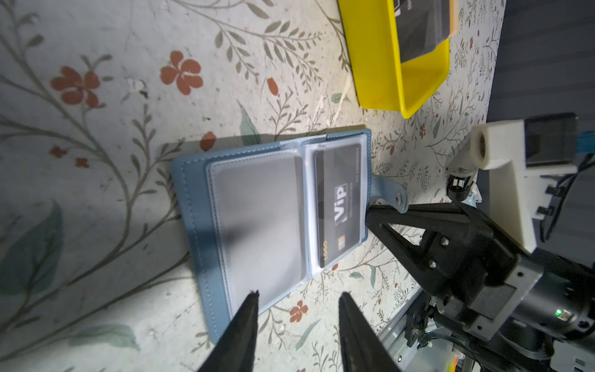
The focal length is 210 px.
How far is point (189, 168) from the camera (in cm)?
9.3
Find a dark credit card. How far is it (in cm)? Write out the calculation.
Pixel: (337, 161)
Opposite edges: (337, 147), (342, 252)
Size in pixels = √((342 − 337)² + (252 − 147)²) = 105 px
Physical size ≈ 8.4 cm
Depth = focal length × physical size / size in pixels = 210 × 8.4 / 105 = 16.8 cm
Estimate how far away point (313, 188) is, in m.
0.146
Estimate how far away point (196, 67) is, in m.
0.096
